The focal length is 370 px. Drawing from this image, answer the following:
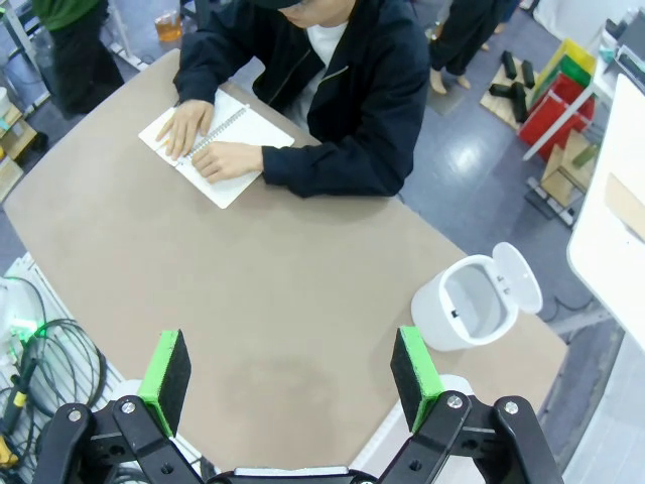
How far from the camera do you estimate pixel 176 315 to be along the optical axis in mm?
600

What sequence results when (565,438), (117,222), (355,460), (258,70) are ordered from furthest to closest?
1. (258,70)
2. (565,438)
3. (117,222)
4. (355,460)

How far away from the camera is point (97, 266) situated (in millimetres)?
609

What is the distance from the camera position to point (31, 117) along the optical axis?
5.458ft

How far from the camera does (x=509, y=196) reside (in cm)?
183.0

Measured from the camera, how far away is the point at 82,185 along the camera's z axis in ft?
2.164

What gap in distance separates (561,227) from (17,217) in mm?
2378

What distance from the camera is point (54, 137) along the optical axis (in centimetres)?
163.8

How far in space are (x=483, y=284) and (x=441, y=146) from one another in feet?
4.885

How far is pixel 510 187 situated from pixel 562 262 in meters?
0.519

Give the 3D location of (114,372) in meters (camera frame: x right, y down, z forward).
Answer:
(-0.449, 0.262, 0.674)

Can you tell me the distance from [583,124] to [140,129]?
6.779ft

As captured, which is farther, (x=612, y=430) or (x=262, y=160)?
(x=612, y=430)

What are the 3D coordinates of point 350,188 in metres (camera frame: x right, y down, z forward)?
(0.050, -0.115, 0.664)

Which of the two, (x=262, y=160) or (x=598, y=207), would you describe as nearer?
(x=262, y=160)

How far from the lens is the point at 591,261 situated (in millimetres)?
731

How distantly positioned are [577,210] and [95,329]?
2365mm

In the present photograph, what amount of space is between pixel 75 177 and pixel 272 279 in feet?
1.637

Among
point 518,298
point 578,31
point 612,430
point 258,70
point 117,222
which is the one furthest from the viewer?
point 578,31

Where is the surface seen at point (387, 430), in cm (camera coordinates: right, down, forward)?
(10.9, 30.2, 56.4)

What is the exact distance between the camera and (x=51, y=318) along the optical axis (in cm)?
68.3

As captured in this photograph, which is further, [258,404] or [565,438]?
[565,438]

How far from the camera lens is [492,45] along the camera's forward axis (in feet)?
7.537
